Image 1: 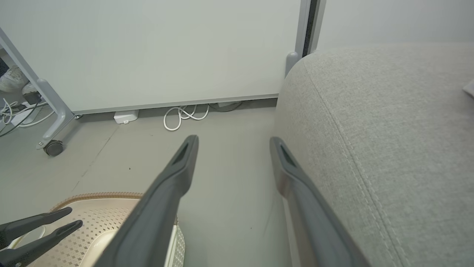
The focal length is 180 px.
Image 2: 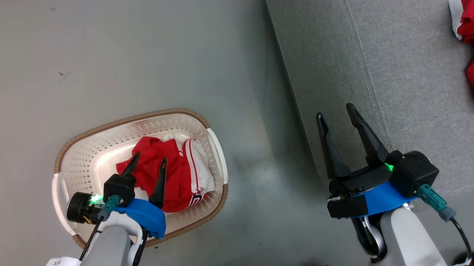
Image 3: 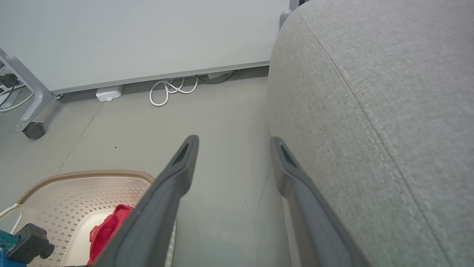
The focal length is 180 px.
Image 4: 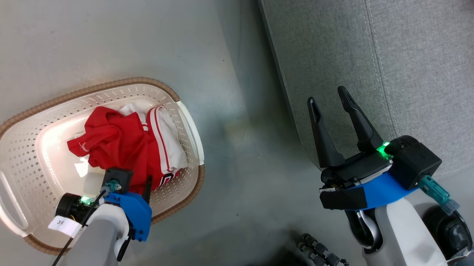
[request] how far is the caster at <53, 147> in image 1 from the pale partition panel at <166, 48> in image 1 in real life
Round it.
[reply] ~23 inches.
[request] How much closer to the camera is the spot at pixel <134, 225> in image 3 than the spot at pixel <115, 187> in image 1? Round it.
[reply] 20 inches.
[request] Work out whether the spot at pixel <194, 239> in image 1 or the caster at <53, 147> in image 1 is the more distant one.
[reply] The caster at <53, 147> in image 1.
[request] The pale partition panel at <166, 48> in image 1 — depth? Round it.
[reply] ~24 inches.
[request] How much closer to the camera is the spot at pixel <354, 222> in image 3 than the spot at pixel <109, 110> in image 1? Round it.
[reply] 26 inches.
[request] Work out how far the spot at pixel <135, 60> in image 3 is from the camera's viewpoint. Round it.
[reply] ~25 inches.
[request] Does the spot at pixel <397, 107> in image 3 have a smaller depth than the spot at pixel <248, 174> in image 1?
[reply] Yep.
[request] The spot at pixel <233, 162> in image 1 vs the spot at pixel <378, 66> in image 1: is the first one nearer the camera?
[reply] Nope.
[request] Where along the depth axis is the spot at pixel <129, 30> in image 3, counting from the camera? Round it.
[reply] ~22 inches.
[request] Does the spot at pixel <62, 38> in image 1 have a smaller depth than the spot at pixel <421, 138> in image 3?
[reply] Nope.
